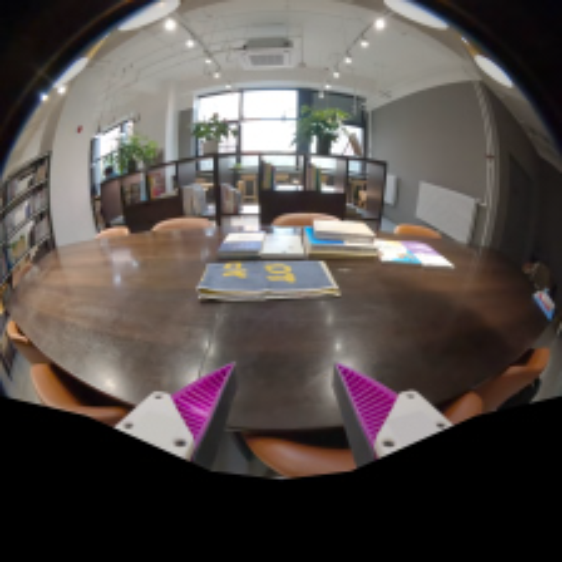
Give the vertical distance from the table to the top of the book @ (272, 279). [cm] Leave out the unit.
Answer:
2.1
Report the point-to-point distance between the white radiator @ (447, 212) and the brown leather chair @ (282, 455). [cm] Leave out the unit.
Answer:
356.8
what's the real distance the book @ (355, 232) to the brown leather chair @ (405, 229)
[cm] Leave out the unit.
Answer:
61.7
